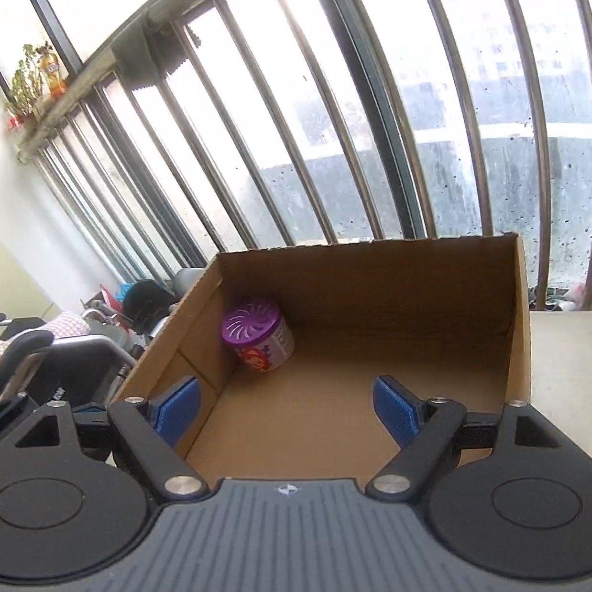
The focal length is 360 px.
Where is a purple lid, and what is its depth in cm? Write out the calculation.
Position in the image: (252, 323)
Endpoints: (223, 340), (278, 307)
Apparent span = √((278 − 223)² + (340 − 307)²) = 64 px
Real span ≈ 6.0 cm
Depth = focal length × real span / apparent span = 360 × 6.0 / 64 = 33.8 cm
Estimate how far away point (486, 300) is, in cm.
24.6
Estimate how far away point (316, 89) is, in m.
0.537
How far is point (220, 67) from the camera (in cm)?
56.3
